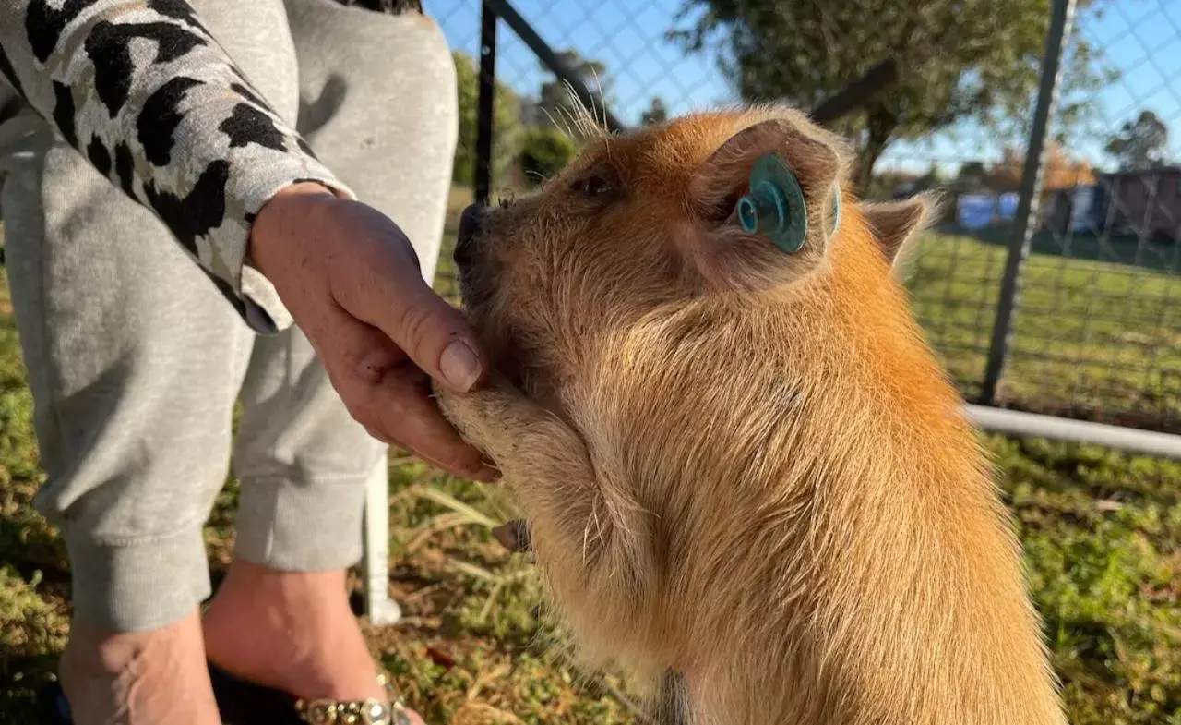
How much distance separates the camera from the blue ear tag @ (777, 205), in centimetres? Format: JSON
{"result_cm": 37.7}
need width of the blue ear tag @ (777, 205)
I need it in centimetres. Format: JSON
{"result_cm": 2.9}
